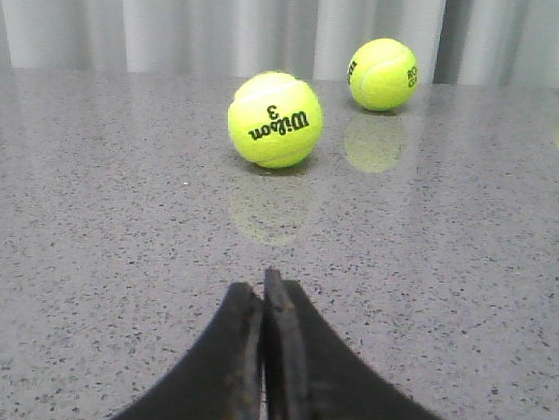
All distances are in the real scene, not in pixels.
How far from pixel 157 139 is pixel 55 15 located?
0.991 feet

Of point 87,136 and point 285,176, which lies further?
point 87,136

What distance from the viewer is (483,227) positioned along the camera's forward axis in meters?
0.314

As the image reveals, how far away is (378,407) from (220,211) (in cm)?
25.3

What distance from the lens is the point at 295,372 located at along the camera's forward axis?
0.273 ft

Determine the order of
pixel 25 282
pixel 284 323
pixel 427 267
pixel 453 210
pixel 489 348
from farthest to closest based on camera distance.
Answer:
1. pixel 453 210
2. pixel 427 267
3. pixel 25 282
4. pixel 489 348
5. pixel 284 323

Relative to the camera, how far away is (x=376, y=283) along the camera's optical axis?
0.259 metres

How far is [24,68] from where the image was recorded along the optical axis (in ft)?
2.052

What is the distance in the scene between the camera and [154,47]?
621mm

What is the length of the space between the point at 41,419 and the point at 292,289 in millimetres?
119

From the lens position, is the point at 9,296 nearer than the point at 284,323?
No

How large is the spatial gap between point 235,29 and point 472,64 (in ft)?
0.943

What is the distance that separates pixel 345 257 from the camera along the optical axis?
279mm

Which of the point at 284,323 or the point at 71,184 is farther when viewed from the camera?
the point at 71,184

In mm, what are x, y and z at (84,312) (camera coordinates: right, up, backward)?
(-86, -45, -230)

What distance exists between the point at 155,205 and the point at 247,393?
0.257m

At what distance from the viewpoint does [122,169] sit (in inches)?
14.56

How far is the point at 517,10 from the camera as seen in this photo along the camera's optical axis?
620 millimetres

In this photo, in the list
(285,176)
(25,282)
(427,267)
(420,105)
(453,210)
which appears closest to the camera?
(25,282)

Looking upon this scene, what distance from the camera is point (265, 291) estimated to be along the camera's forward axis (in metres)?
0.118

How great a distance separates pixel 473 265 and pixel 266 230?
0.112 m

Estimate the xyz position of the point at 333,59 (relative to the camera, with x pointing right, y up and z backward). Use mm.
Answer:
(65, 180, -628)

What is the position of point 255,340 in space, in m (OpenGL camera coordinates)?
(-0.005, -0.025, -0.101)
